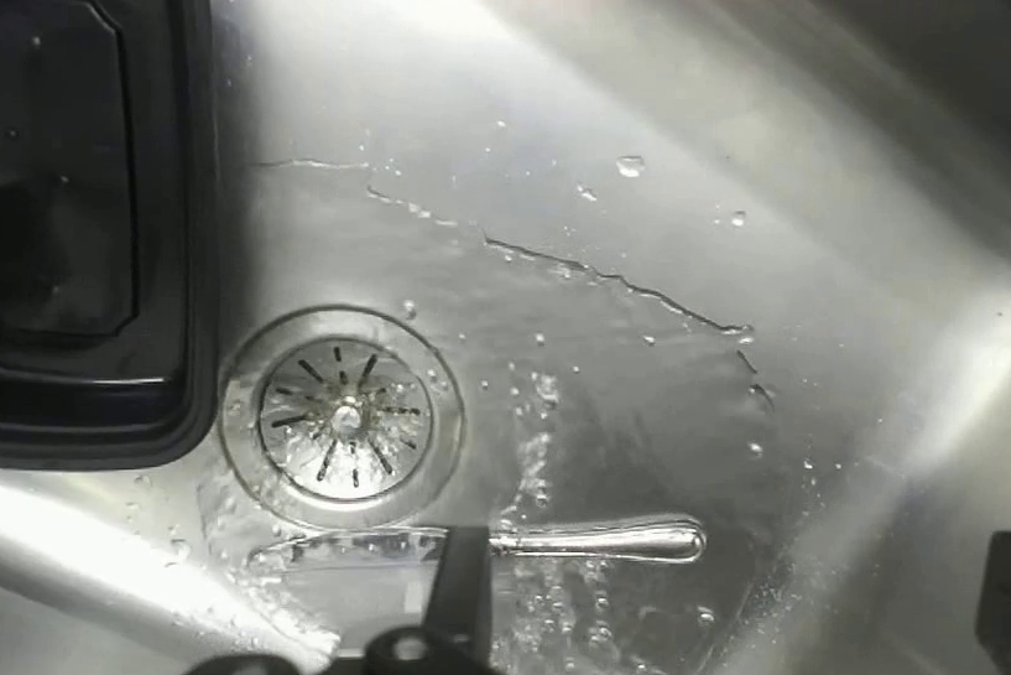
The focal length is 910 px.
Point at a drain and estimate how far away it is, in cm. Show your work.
Pixel: (343, 437)
Endpoints: (331, 526), (351, 310)
Apparent size = sqrt((351 - 331)^2 + (526 - 310)^2) = 217 px
Physical size: about 10.8 cm
Distance from the camera = focal length * physical size / apparent size = 910 * 10.8 / 217 = 45.3 cm
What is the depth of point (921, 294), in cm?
43.2
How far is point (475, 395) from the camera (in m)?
0.43
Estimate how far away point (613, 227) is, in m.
0.41
